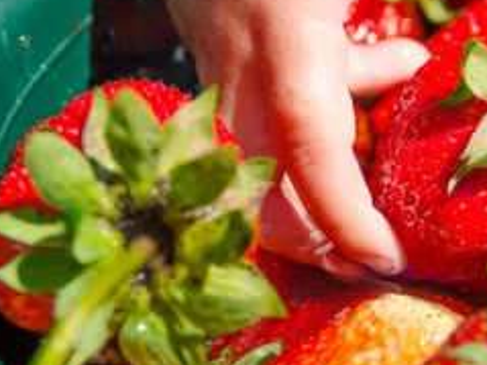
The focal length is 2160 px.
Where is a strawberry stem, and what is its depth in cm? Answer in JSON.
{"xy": [74, 323], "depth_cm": 29.0}
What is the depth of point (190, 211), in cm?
30.2
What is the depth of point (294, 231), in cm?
35.4
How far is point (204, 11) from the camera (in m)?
0.361
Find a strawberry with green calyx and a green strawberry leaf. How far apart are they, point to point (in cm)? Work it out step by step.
Strawberry with green calyx: at (137, 241), depth ≈ 30.2 cm
Green strawberry leaf: at (135, 141), depth ≈ 30.2 cm
Offset across the image ≈ 1.4 cm
Depth offset = 30.2 − 30.2 = 0.0 cm
Straight-line distance = √(offset across the image² + depth offset²) = √(1.4² + 0.0²) = 1.4 cm
